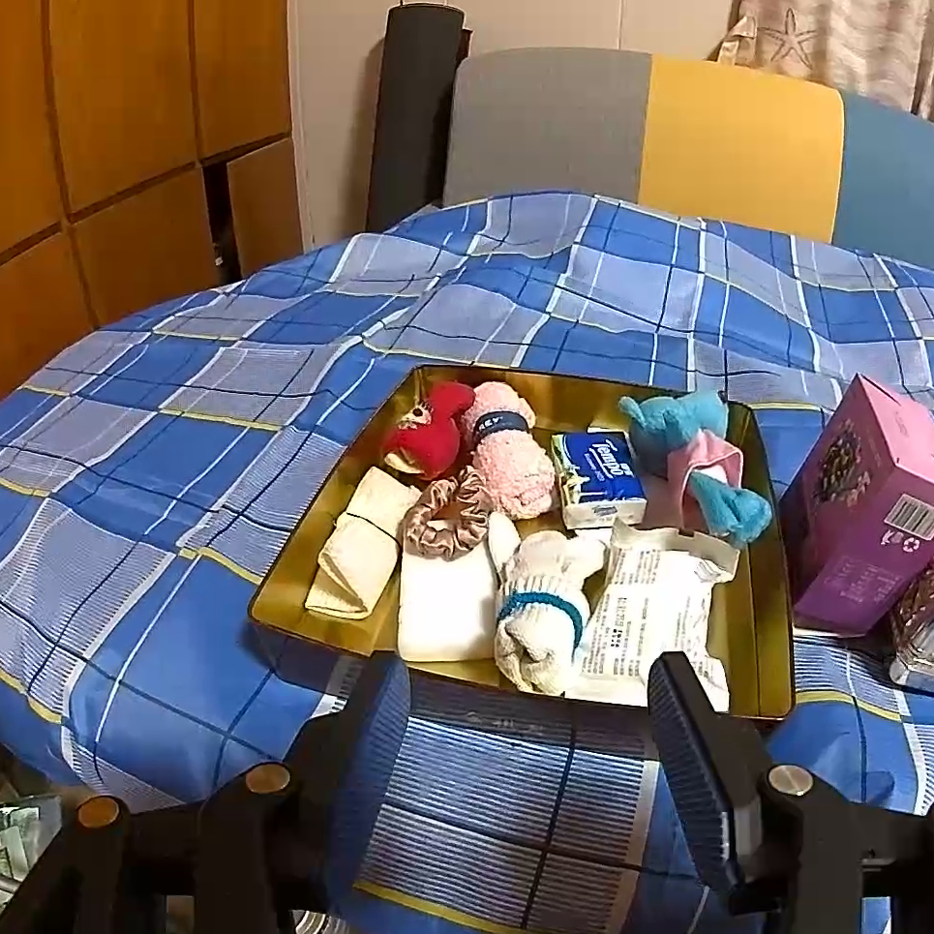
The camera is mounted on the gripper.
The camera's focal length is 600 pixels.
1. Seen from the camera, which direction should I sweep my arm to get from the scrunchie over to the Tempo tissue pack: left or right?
right
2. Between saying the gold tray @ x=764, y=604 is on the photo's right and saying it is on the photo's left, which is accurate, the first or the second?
the first
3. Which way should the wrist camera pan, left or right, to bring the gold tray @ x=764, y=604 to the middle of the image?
right
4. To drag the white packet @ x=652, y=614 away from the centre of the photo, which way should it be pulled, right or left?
right
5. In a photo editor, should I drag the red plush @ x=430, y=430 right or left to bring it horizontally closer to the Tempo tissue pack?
right
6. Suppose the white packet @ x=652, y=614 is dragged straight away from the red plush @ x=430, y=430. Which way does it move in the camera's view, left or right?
right
